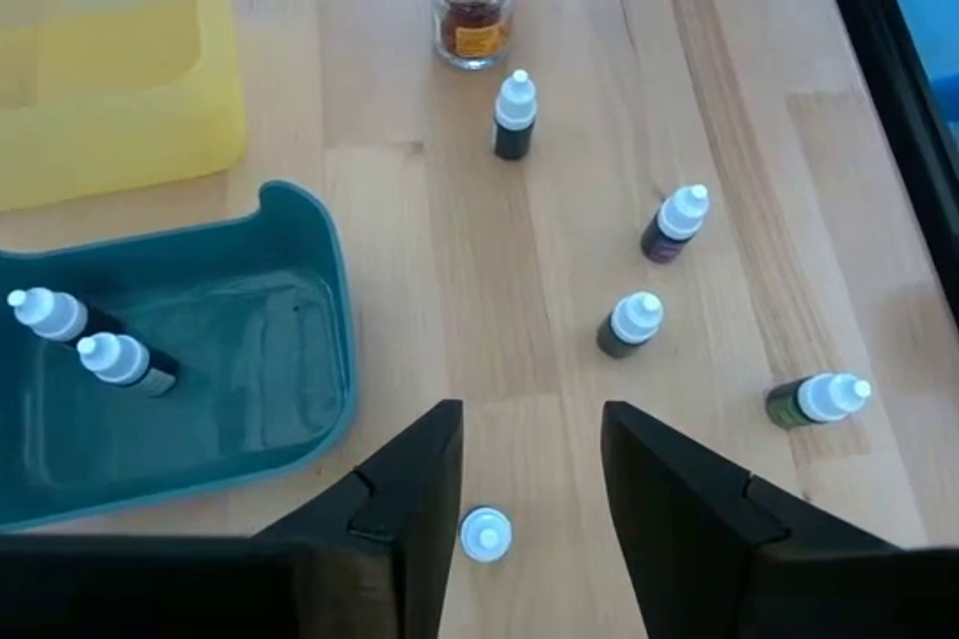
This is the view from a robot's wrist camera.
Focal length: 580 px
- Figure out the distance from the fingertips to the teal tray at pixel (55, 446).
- approx. 22.0 centimetres
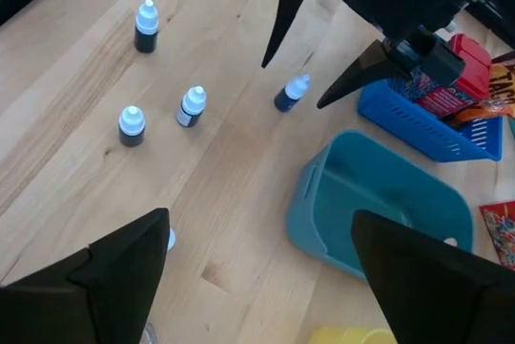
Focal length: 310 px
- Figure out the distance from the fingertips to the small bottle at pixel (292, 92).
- approx. 19.9 centimetres
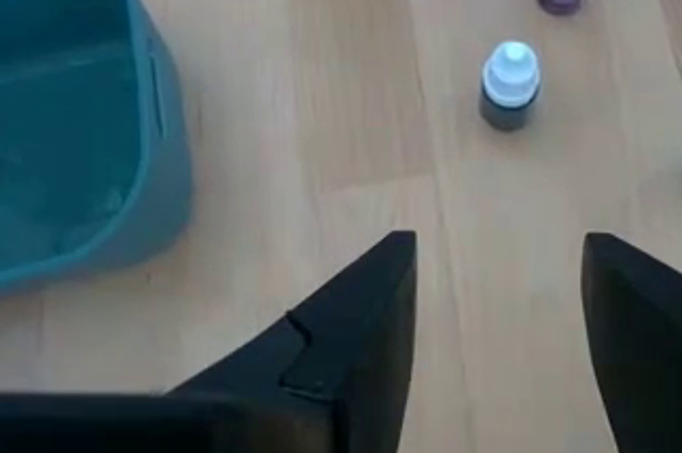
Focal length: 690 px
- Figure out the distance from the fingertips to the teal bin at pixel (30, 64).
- approx. 22.4 centimetres
